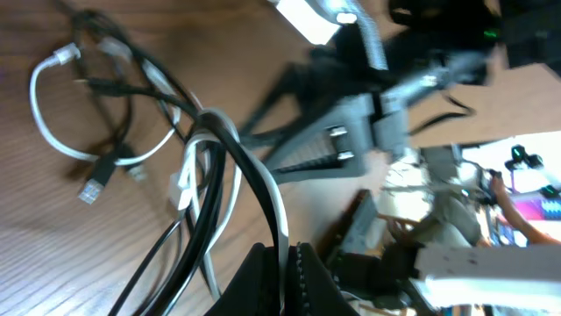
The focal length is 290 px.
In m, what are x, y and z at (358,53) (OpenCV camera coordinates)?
(0.050, -0.068, 0.186)

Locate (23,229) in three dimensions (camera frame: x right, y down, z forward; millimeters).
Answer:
(-188, 51, 204)

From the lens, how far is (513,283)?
299 mm

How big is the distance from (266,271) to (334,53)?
0.16m

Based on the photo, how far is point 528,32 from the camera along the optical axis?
0.544 ft

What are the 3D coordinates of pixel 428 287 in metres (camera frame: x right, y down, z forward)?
(0.183, 0.162, 0.356)

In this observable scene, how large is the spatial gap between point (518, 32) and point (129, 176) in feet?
1.03

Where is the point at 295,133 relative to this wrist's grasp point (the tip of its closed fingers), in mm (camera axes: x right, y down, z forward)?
(9, -49, 81)

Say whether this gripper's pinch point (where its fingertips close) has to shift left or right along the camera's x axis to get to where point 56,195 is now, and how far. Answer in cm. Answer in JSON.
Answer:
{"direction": "left", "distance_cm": 17.6}

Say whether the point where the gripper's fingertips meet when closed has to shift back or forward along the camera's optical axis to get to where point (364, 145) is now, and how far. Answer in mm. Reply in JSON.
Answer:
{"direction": "forward", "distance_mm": 88}

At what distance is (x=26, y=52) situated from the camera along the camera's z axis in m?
0.21

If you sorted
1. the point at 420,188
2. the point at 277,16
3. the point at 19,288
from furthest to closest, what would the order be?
the point at 420,188
the point at 277,16
the point at 19,288

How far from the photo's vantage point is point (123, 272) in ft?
0.83

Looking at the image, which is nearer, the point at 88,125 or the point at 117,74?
the point at 88,125

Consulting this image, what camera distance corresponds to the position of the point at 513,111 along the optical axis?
69.9 cm

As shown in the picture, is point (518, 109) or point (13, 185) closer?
point (13, 185)

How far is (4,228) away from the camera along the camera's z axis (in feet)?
0.65

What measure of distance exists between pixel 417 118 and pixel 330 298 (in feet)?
2.87

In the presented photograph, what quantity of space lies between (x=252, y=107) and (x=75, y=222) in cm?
24.0

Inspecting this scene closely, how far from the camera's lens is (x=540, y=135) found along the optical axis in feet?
2.29

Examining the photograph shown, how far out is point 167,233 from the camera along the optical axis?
0.29 m

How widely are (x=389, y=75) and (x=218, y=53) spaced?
23.7 cm

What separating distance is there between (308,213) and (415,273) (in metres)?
0.18

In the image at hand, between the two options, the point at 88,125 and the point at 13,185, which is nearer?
the point at 13,185

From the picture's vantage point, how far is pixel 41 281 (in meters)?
0.21

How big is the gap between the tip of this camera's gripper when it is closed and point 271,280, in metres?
0.02

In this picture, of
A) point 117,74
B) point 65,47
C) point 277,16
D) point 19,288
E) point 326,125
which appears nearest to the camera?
point 326,125
